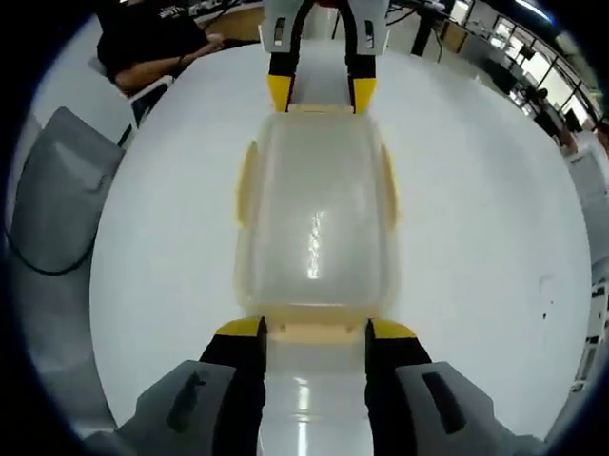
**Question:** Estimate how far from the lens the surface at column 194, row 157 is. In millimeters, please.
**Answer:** Approximately 163 millimeters.

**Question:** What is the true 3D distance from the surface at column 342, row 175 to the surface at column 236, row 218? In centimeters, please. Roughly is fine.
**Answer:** approx 9 centimeters

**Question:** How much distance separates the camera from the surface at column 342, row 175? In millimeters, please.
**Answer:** 150 millimeters from the camera.

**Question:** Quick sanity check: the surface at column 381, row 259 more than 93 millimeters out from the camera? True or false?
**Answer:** True

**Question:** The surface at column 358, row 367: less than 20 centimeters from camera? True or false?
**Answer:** True

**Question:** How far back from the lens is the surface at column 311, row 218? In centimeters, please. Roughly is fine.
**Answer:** The camera is 14 centimeters from the surface at column 311, row 218.

